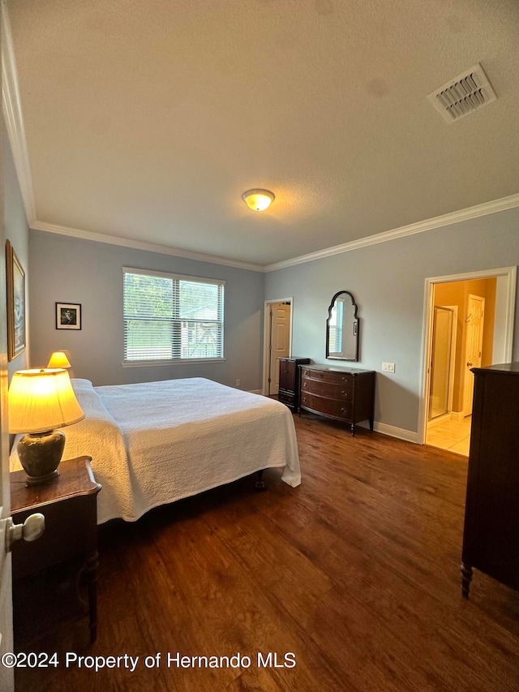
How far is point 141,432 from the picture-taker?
1.93 metres

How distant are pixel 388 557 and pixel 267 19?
2947 mm

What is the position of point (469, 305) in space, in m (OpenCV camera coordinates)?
(3.36, -0.65, 4.57)

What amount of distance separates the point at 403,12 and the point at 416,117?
0.67m

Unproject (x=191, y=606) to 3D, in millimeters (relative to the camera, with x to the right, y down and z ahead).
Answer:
(-345, 1325, 1458)

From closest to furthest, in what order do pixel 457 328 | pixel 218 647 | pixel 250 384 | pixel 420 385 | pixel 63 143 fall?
pixel 218 647 < pixel 63 143 < pixel 420 385 < pixel 457 328 < pixel 250 384

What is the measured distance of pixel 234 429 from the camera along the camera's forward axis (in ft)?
7.48

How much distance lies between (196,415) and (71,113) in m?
2.22

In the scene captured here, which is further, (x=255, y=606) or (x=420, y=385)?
(x=420, y=385)

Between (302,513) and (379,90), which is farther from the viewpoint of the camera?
(302,513)

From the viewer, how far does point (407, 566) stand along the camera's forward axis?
174 cm

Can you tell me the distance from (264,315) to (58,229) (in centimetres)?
369

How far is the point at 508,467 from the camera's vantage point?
138 centimetres

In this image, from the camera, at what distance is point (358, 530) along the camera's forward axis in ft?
6.71

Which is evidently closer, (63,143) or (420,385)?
(63,143)

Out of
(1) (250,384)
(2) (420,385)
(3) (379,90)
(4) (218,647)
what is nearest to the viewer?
(4) (218,647)

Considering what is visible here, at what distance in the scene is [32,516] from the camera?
1.98ft

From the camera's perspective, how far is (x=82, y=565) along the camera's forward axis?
1.60m

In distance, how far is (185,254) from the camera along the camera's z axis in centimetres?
493

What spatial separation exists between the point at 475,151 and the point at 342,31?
57.4 inches

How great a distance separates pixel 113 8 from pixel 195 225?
2.45 meters

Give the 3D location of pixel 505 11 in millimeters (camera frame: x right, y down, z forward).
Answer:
(1062, -1441, 1235)

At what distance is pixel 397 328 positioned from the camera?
386 cm
